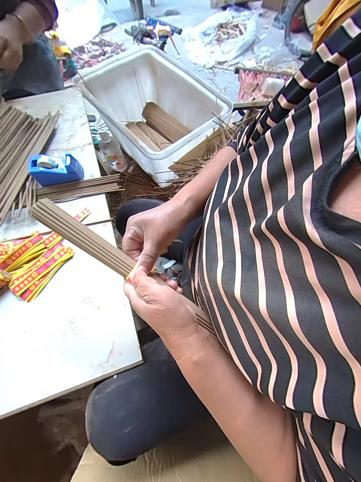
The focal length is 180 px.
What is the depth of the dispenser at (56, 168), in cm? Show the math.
Edges: (28, 171), (83, 169)
True size: about 13.3 cm
Size in the image = sqrt((83 - 28)^2 + (171 - 169)^2) = 55 px
Distance from the camera = focal length * true size / size in the image = 180 * 13.3 / 55 = 43.5 cm
